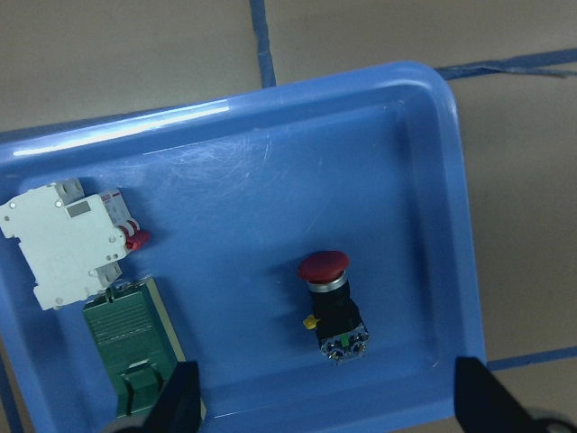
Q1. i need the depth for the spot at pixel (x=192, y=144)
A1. Its depth is about 29.8 cm.

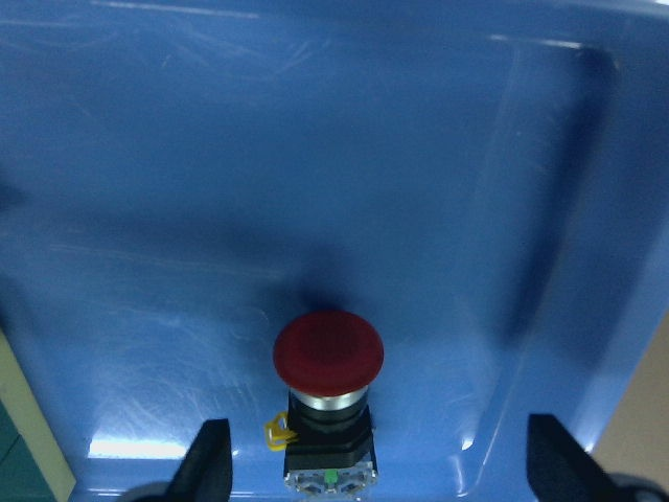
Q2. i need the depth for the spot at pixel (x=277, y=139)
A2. Its depth is about 15.3 cm.

